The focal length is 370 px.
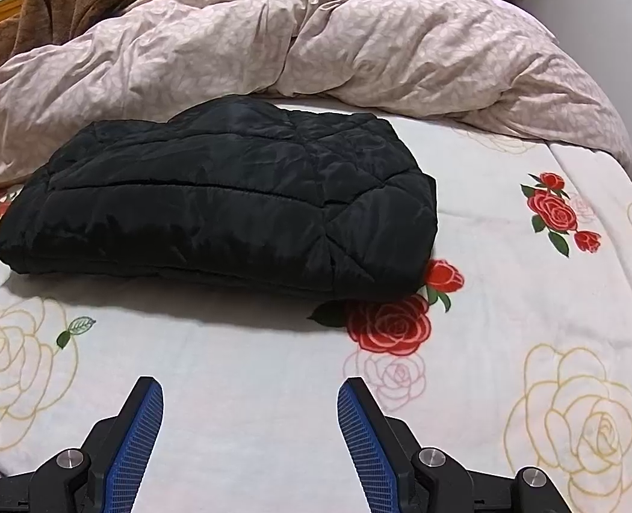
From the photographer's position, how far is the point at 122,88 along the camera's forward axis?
506 mm

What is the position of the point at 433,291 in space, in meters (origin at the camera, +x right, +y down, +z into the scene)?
(0.125, 0.034, 0.377)

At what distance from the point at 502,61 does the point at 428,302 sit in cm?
51.0

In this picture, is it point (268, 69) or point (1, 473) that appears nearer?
point (1, 473)

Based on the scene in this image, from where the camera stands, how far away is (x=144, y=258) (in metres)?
0.31

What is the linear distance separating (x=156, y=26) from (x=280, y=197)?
0.50 metres

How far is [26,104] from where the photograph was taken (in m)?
0.43

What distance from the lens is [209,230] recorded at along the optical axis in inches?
11.81

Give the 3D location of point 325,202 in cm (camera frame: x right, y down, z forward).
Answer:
(0.9, -4.8, 33.0)

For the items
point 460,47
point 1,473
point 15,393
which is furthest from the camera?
point 460,47

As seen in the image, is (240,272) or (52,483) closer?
(52,483)

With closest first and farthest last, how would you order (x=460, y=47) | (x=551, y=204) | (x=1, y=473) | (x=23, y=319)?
(x=1, y=473) < (x=23, y=319) < (x=551, y=204) < (x=460, y=47)

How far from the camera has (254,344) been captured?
12.80 inches

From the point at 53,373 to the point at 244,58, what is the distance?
0.58 meters

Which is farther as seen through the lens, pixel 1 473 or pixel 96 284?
pixel 96 284

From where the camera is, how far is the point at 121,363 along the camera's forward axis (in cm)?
29.8

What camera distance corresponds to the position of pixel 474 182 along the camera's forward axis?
0.52m

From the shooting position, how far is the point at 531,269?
1.317ft

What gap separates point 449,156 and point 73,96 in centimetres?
62.4

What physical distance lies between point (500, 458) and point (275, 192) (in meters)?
0.30

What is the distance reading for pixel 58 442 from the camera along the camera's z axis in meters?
0.23

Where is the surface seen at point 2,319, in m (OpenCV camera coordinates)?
(-0.362, 0.067, 0.315)

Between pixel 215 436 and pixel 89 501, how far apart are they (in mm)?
234
